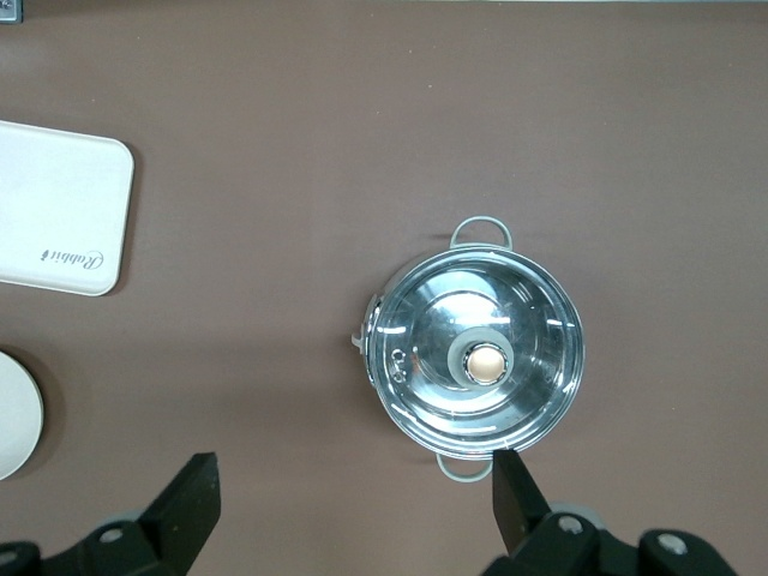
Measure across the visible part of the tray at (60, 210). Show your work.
Actual size ~ 22.1 cm
Edge pixels: (47, 289), (69, 132)
Size in the image = sqrt((69 - 47)**2 + (289 - 132)**2) = 159 px
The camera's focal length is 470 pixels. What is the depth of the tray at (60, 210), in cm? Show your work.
Depth = focal length * actual size / size in the image = 470 * 22.1 / 159 = 65.3 cm
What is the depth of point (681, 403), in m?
0.649
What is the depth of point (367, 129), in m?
0.641
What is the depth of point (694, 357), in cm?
64.7
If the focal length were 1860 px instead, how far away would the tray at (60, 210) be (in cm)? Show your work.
Depth = focal length * actual size / size in the image = 1860 * 22.1 / 159 = 258.5 cm
